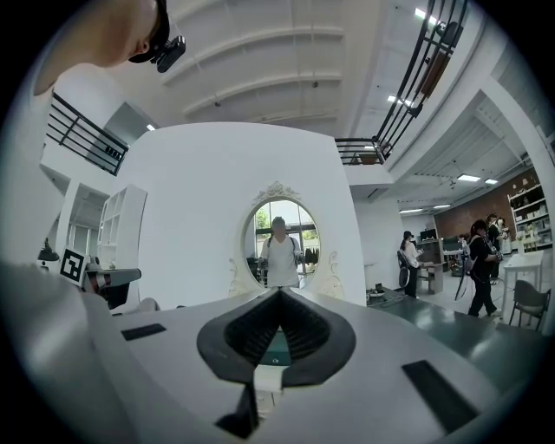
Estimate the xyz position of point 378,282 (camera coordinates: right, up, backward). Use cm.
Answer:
(278.6, -170.5, -295.7)

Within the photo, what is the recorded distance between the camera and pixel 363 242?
329.2cm

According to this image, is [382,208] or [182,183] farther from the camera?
[382,208]

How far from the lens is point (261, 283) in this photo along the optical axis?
2.358 feet

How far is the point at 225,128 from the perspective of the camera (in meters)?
1.06

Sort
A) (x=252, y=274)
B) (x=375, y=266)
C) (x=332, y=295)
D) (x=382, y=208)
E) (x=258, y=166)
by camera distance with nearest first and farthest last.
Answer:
1. (x=332, y=295)
2. (x=252, y=274)
3. (x=258, y=166)
4. (x=375, y=266)
5. (x=382, y=208)

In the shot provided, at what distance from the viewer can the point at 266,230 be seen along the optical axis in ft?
2.60

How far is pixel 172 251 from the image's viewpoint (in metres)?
0.83

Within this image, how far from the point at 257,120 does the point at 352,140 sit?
11.928ft

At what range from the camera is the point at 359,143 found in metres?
2.81

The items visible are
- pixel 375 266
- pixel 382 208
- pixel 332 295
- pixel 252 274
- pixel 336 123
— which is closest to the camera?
pixel 332 295

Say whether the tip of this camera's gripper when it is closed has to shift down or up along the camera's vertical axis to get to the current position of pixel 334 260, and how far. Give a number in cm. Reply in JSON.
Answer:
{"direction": "down", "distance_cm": 15.9}

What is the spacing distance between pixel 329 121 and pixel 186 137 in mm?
5419

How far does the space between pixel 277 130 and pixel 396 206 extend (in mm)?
4566

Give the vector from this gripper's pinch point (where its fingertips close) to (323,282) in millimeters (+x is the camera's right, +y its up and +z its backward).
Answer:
(247, -274, -540)

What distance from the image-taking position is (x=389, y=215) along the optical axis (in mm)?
3371

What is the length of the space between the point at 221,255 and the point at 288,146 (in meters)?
0.90

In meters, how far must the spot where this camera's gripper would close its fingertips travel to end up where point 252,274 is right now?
0.69

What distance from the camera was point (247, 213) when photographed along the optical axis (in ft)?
2.60

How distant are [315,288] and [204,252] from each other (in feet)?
2.39

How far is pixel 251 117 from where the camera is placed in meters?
4.10

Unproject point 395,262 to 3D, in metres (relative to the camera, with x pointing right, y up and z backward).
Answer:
(3.459, -1.208, -3.022)

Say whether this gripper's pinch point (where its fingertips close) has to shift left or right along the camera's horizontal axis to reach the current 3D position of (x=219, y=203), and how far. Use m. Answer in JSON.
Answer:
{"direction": "left", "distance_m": 0.408}

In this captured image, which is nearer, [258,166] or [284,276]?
[284,276]

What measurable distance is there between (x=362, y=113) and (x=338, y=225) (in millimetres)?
4873

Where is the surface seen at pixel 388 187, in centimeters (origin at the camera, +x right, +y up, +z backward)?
(257.8, 80.0, -249.2)

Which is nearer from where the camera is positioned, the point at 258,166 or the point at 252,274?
the point at 252,274
